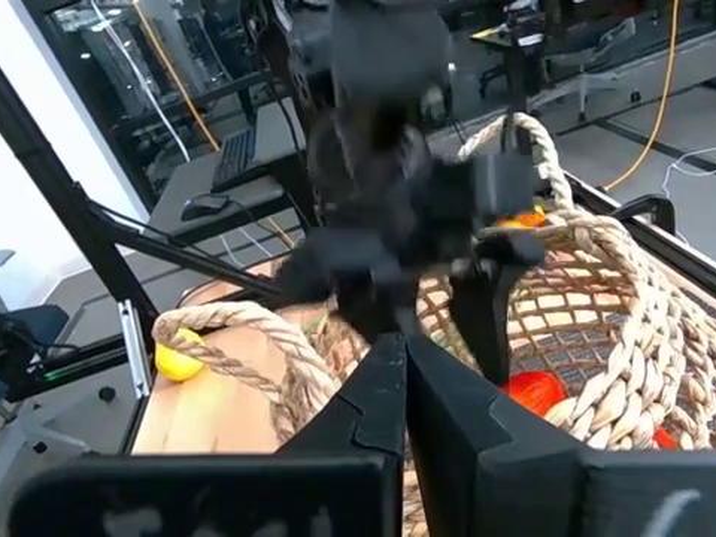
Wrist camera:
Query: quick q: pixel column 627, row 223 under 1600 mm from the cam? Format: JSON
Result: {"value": true}
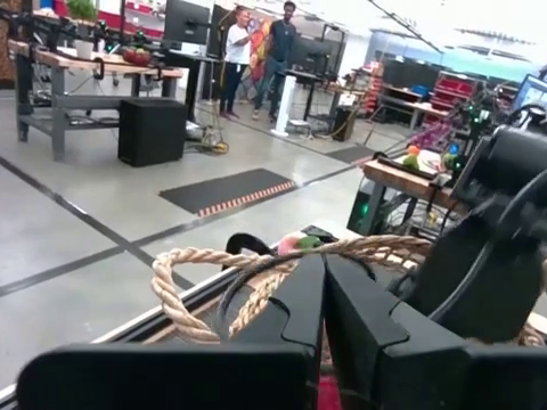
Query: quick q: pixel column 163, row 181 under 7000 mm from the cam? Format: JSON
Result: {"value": true}
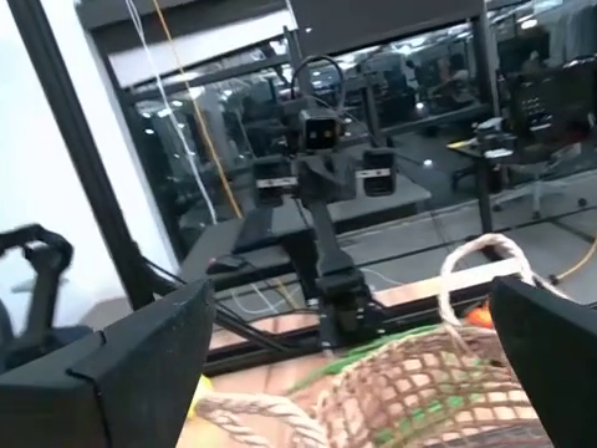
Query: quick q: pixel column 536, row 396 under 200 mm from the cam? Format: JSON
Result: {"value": true}
